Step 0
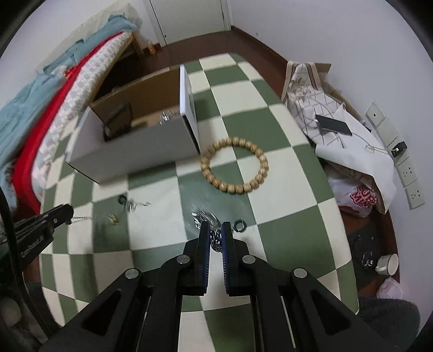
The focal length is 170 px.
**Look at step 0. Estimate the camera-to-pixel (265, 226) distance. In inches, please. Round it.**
7 inches.

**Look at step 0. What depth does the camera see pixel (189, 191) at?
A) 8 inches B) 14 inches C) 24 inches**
A)

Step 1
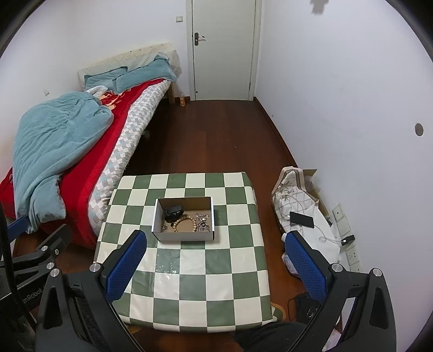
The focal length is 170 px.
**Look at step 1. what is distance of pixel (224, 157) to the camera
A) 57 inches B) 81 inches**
A)

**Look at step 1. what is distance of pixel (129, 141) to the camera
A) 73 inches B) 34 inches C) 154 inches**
B)

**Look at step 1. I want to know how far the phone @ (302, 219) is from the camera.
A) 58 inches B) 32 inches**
B)

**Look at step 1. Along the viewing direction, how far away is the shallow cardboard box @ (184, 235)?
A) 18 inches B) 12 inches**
A)

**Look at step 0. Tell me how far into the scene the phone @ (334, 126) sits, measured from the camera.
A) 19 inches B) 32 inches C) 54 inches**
A)

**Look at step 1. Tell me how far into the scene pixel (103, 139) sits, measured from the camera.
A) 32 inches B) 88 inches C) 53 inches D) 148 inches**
A)

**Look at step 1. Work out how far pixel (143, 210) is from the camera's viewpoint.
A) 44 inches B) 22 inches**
B)

